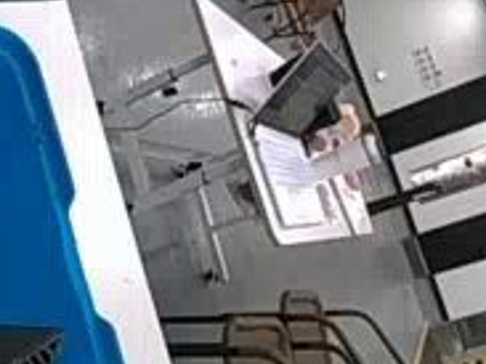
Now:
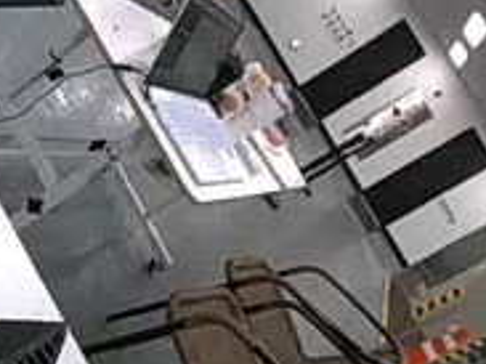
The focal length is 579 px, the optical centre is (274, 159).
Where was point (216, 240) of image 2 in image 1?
[271, 260]
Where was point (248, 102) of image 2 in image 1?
[337, 147]
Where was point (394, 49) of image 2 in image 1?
[479, 99]
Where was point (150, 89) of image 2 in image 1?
[255, 126]
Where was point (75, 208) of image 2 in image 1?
[154, 211]
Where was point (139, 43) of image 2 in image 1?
[251, 78]
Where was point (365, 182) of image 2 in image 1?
[421, 226]
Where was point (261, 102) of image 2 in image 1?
[350, 149]
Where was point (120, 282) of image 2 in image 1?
[178, 286]
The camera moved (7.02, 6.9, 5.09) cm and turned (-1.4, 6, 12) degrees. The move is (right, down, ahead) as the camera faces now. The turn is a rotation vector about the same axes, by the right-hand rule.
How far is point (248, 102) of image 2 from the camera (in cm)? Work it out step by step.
In image 1: (337, 147)
Lens distortion: small
Corrected for the turn = (337, 147) rotated by (1.4, -6, -12) degrees = (271, 127)
Parallax in y = 127 − 102 = 25 px
Pixels from centre = 127 − 159 = -32 px
Depth = (focal length × move down − pixels from centre × move ahead) ÷ parallax = (579 × 6.9 − (-32) × 5.09) ÷ 25 = (3995.1 − (-162.88)) ÷ 25 = 4157.98 ÷ 25 = 166.3 cm
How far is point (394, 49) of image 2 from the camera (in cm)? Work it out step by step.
In image 1: (479, 99)
Lens distortion: small
Corrected for the turn = (479, 99) rotated by (1.4, -6, -12) degrees = (396, 53)
Parallax in y = 53 − 49 = 4 px, too small to triangulate
Estimated depth ≈ 894.2 cm
